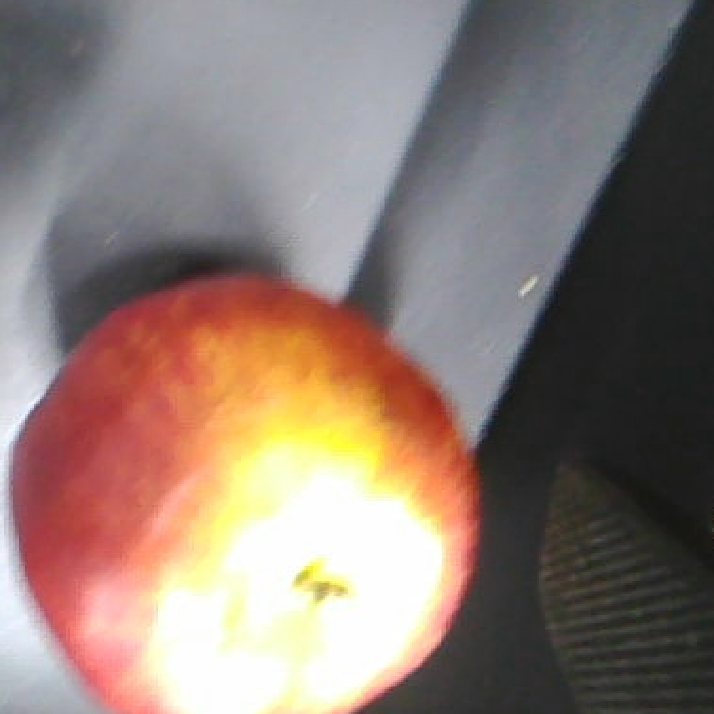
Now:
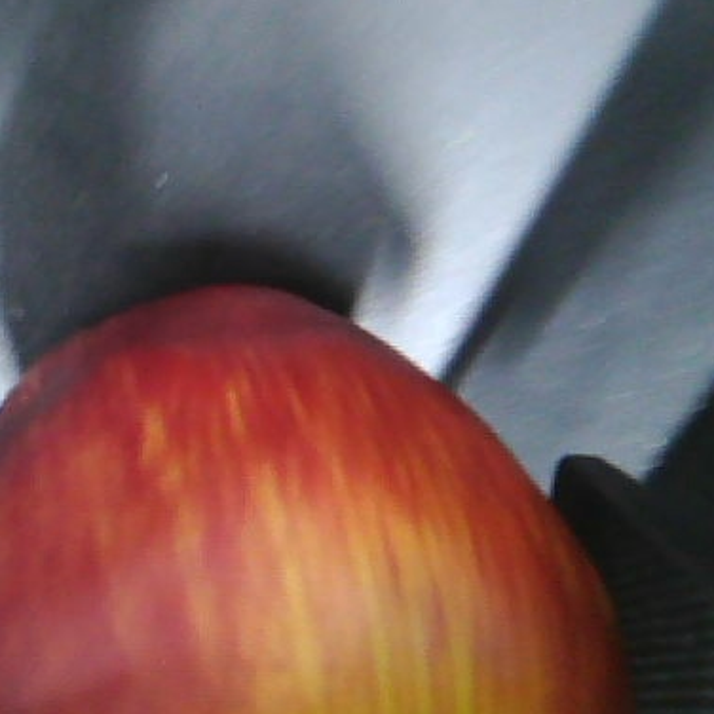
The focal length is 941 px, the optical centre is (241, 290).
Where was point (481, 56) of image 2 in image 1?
[290, 144]
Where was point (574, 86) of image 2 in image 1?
[354, 161]
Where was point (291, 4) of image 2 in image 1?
[164, 117]
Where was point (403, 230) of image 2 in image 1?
[256, 263]
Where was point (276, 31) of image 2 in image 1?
[156, 134]
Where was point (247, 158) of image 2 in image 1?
[145, 218]
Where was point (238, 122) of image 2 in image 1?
[136, 194]
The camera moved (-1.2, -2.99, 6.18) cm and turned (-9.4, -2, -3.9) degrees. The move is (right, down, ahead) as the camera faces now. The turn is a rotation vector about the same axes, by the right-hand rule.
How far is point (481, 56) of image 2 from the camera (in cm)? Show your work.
In image 1: (290, 144)
Lens distortion: small
Corrected for the turn = (290, 144) rotated by (9.4, 2, 3.9) degrees = (341, -15)
Parallax in x = 341 - 481 = -140 px
Pixels from centre = 341 - 241 = 100 px
Depth = (focal length * move right - pixels from centre * move ahead) / parallax = (941 * (-1.2) - 100 * 6.18) / (-140) = (-1129.2 - 618) / (-140) = -1747.2 / (-140) = 12.5 cm
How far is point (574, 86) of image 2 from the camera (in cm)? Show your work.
In image 1: (354, 161)
Lens distortion: small
Corrected for the turn = (354, 161) rotated by (9.4, 2, 3.9) degrees = (407, 7)
Parallax in x = 407 - 574 = -167 px
Pixels from centre = 407 - 241 = 166 px
Depth = (focal length * move right - pixels from centre * move ahead) / parallax = (941 * (-1.2) - 166 * 6.18) / (-167) = (-1129.2 - 1025.88) / (-167) = -2155.08 / (-167) = 12.9 cm
